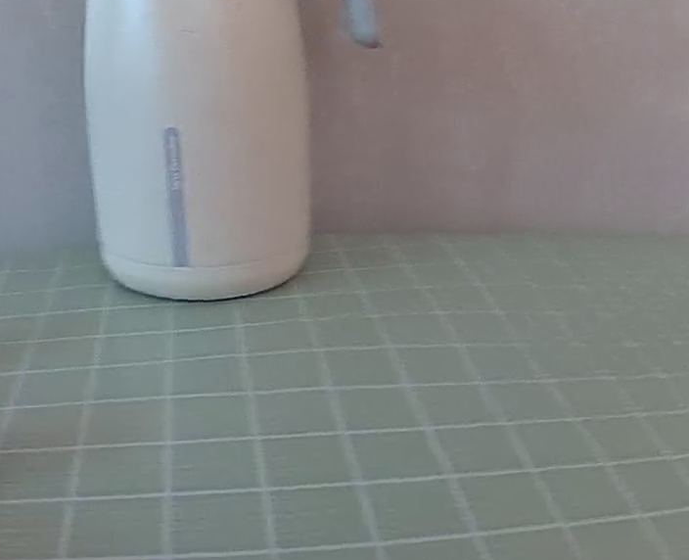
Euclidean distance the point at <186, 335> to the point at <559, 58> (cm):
37
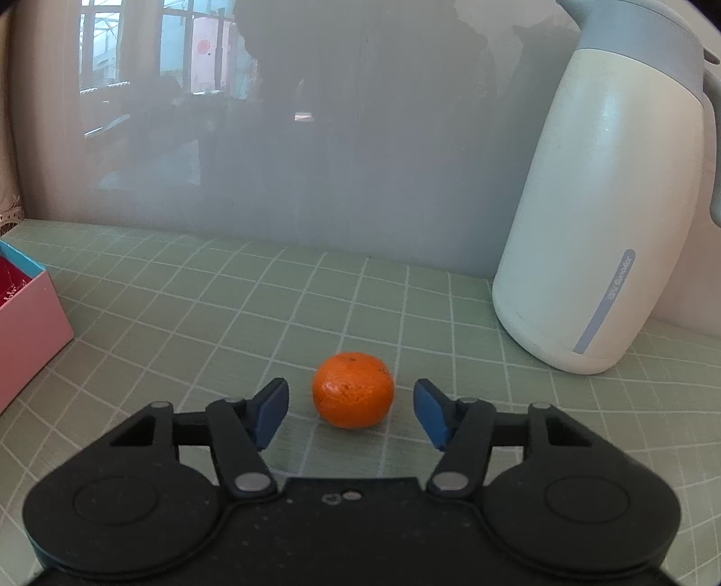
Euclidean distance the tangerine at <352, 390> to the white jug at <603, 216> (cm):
17
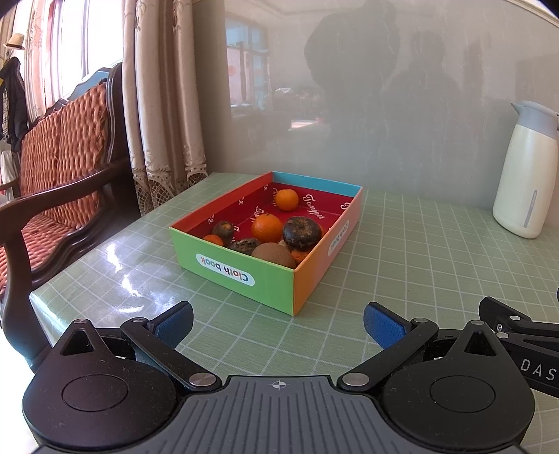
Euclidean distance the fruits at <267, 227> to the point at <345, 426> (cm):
31
